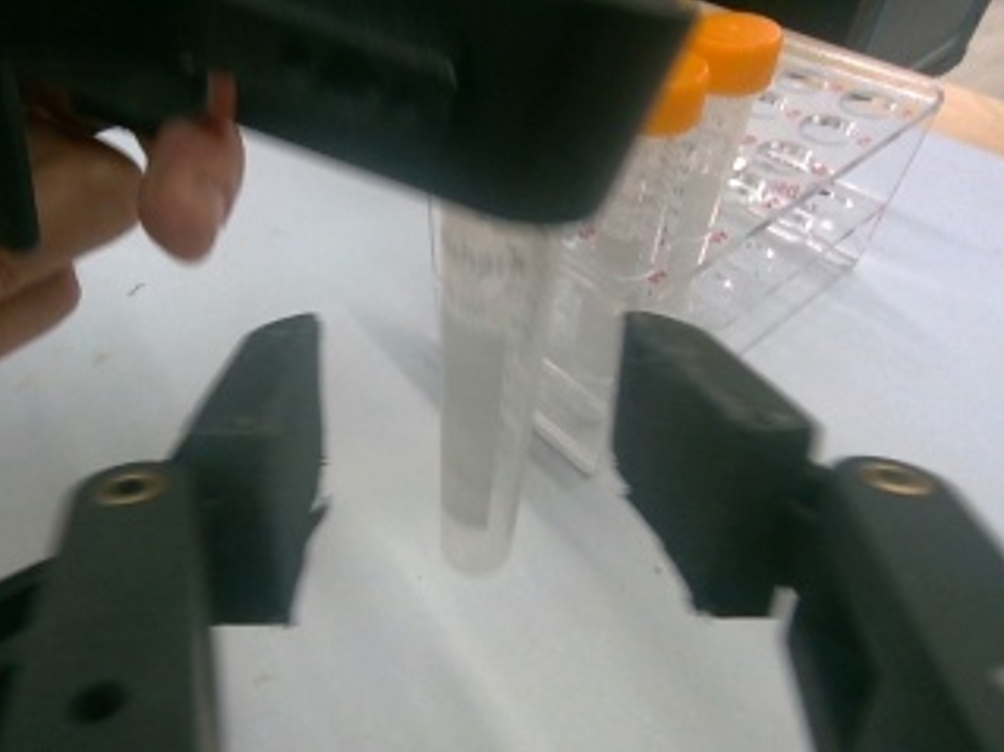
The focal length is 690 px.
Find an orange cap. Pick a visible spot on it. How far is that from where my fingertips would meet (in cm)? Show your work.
Where the fingertips would meet: at (475, 414), depth ≈ 11.2 cm
Orange cap: at (738, 36), depth ≈ 14.9 cm
Ahead = object depth - fingertip depth = 14.9 - 11.2 = 3.7 cm
Right of the fingertips ≈ 6.1 cm
Down from the fingertips ≈ -8.1 cm
Straight-line distance = √(ahead² + right² + down²) = √(3.7² + 6.1² + (-8.1)²) = 10.8 cm
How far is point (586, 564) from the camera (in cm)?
19.8
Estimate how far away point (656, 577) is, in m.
0.194
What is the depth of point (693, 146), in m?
0.165
